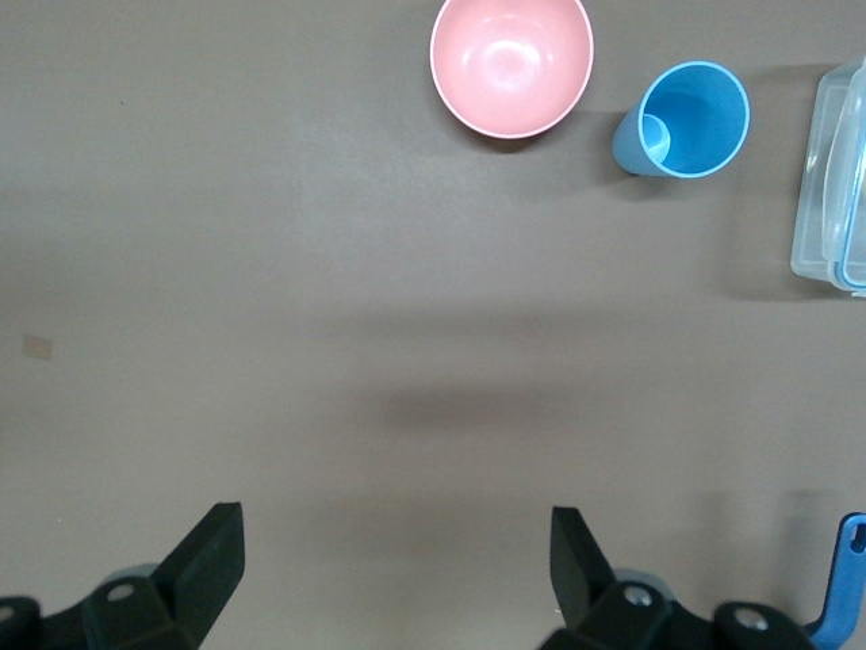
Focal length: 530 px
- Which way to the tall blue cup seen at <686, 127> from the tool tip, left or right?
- My answer: right.
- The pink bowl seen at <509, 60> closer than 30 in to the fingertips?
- yes
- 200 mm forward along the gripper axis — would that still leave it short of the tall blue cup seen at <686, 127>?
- yes
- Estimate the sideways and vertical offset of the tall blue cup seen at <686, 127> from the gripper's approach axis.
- The gripper should go 9.3 in to the right and 7.9 in up.
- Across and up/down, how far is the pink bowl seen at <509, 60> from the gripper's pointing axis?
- The in-plane displacement from the gripper axis to the pink bowl seen at <509, 60> amounts to 3.1 in to the right and 10.3 in up.
